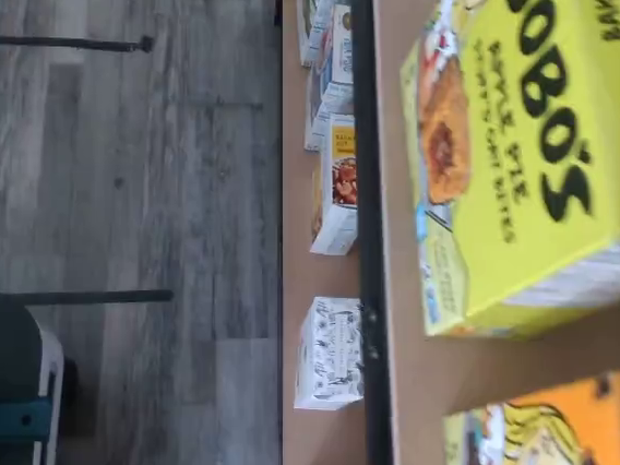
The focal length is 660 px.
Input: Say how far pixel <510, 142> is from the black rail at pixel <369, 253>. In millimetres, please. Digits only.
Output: 141
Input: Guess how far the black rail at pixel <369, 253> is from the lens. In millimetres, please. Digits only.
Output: 368
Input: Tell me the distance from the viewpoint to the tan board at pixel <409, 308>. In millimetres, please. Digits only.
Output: 325
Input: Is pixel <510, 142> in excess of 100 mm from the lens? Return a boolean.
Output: True
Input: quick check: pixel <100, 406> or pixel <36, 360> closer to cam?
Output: pixel <36, 360>
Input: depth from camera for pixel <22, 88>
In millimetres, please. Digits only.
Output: 1141
